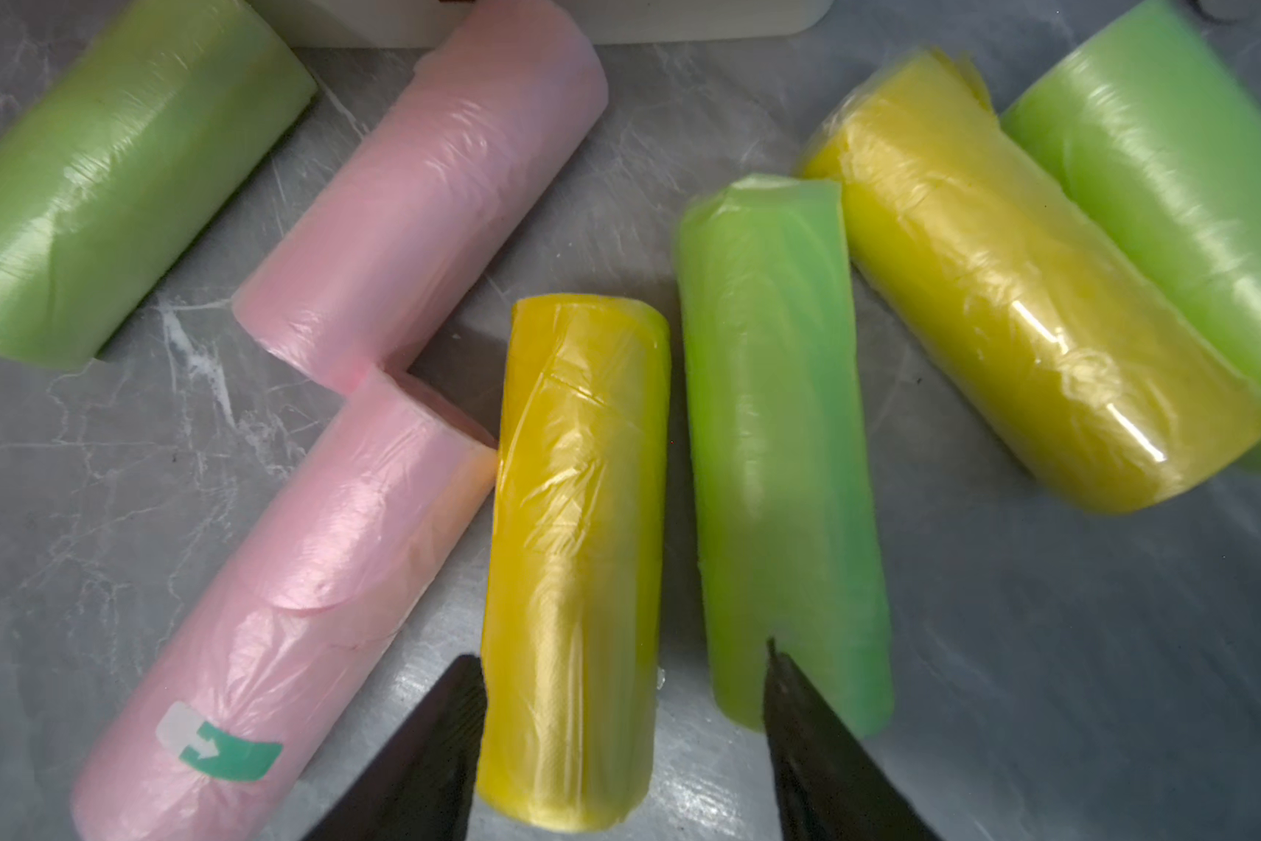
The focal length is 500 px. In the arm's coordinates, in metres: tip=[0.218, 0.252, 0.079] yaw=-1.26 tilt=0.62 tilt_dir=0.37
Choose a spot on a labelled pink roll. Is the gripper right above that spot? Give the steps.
Labelled pink roll: at (287, 580)
Spot straight below the gripper: (629, 631)
Error right in the image ~ -0.087 m
Error up in the image ~ 0.012 m
Image right, in the arm's axes = (cos(yaw), sin(yaw)) = (cos(-1.26), sin(-1.26)) = (0.306, -0.952)
Image up, in the arm's axes = (-sin(yaw), cos(yaw)) = (0.952, 0.306)
Move = error right * image right + error up * image up = -0.087 * (0.306, -0.952) + 0.012 * (0.952, 0.306) = (-0.015, 0.086) m
New position = tip + move = (0.218, 0.252) + (-0.015, 0.086) = (0.203, 0.338) m
Distance to move = sqrt((-0.015)**2 + 0.086**2) = 0.087 m
Lined up (within 0.02 m)? 0.087 >= 0.02, so no
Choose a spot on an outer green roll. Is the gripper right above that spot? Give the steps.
Outer green roll: at (103, 175)
Spot straight below the gripper: (629, 631)
Error right in the image ~ -0.167 m
Error up in the image ~ 0.124 m
Image right, in the arm's axes = (cos(yaw), sin(yaw)) = (cos(-1.26), sin(-1.26)) = (0.306, -0.952)
Image up, in the arm's axes = (-sin(yaw), cos(yaw)) = (0.952, 0.306)
Move = error right * image right + error up * image up = -0.167 * (0.306, -0.952) + 0.124 * (0.952, 0.306) = (0.067, 0.197) m
New position = tip + move = (0.218, 0.252) + (0.067, 0.197) = (0.285, 0.449) m
Distance to move = sqrt(0.067**2 + 0.197**2) = 0.208 m
Lined up (within 0.02 m)? 0.208 >= 0.02, so no
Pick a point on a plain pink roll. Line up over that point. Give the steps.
Plain pink roll: at (418, 189)
Spot straight below the gripper: (629, 631)
Error right in the image ~ -0.061 m
Error up in the image ~ 0.113 m
Image right, in the arm's axes = (cos(yaw), sin(yaw)) = (cos(-1.26), sin(-1.26)) = (0.306, -0.952)
Image up, in the arm's axes = (-sin(yaw), cos(yaw)) = (0.952, 0.306)
Move = error right * image right + error up * image up = -0.061 * (0.306, -0.952) + 0.113 * (0.952, 0.306) = (0.089, 0.093) m
New position = tip + move = (0.218, 0.252) + (0.089, 0.093) = (0.307, 0.345) m
Distance to move = sqrt(0.089**2 + 0.093**2) = 0.129 m
Lined up already (within 0.02 m)? 0.129 >= 0.02, so no
